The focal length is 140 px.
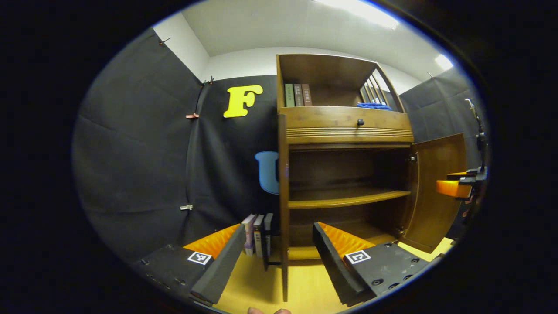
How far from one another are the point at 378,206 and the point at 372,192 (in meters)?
0.30

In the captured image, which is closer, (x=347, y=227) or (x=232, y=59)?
(x=347, y=227)

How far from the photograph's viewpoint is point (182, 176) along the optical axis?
765mm

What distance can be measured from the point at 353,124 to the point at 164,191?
0.99 m

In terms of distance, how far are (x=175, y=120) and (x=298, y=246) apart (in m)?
1.09

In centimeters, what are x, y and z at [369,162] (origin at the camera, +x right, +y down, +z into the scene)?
(56.6, 2.3, 73.2)

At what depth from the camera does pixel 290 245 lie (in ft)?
1.80

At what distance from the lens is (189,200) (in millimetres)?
795

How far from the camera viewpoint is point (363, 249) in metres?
0.07

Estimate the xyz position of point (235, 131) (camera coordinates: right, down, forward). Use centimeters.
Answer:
(-29.4, -21.4, 91.4)

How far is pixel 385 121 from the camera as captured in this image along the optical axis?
402mm

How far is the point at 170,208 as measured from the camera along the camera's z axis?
600 mm

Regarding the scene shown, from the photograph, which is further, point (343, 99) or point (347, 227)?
point (343, 99)

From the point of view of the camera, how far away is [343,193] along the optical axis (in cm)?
56.9

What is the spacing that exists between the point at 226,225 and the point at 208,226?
148 millimetres

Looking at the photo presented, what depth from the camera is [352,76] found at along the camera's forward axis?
0.65 meters

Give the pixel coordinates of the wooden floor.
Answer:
(305,288)

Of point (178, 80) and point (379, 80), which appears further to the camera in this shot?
point (379, 80)
